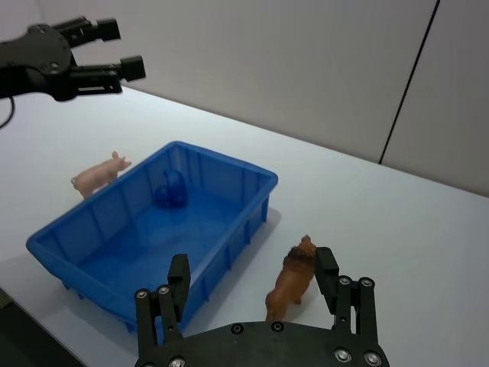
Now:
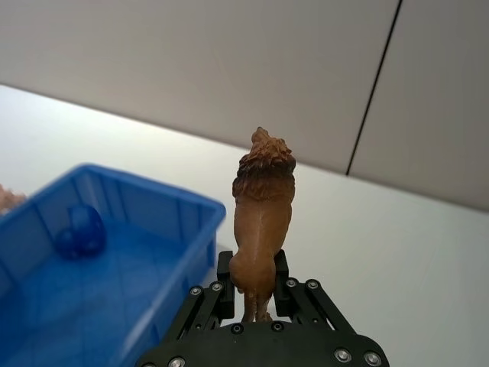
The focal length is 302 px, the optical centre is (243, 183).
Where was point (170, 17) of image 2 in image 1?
[239, 29]
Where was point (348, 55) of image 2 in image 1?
[385, 63]
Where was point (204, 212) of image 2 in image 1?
[261, 179]
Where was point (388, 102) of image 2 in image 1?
[417, 102]
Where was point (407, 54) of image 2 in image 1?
[435, 63]
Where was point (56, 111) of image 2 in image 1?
[141, 101]
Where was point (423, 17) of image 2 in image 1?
[450, 33]
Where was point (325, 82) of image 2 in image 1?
[364, 85]
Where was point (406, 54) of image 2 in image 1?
[434, 63]
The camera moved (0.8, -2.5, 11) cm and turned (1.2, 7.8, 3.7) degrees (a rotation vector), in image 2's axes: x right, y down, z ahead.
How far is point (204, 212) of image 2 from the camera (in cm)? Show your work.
Match in image 1: (261, 179)
Lens distortion: small
With the camera's turn undone = (261, 179) rotated by (-1.2, -7.8, -3.7) degrees = (220, 186)
Shift in y = 186 − 212 = -26 px
Pixels from centre = 186 − 183 = 3 px
Depth = (focal length × move down − pixels from centre × move ahead) / shift = (302 × (-2.5) − 3 × 11) / (-26) = (-755 − 33) / (-26) = -788 / (-26) = 30.3 cm
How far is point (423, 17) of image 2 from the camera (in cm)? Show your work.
Match in image 1: (450, 33)
Lens distortion: small
With the camera's turn undone = (450, 33) rotated by (-1.2, -7.8, -3.7) degrees = (384, 41)
Shift in x = 384 − 423 = -39 px
Pixels from centre = 384 − 243 = 141 px
Depth = (focal length × move right − pixels from centre × move ahead) / shift = (302 × 0.8 − 141 × 11) / (-39) = (241.6 − 1551) / (-39) = -1309.4 / (-39) = 33.6 cm
